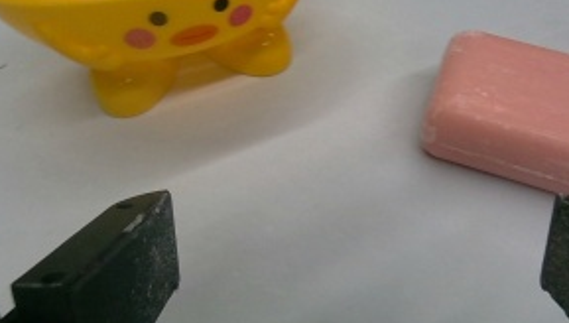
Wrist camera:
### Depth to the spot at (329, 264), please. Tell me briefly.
Maybe 5.6 inches.

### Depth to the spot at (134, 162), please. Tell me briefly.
Maybe 6.8 inches.

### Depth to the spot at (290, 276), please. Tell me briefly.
Maybe 5.6 inches.

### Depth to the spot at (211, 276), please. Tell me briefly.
Maybe 5.6 inches.

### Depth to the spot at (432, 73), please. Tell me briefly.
Maybe 7.7 inches.

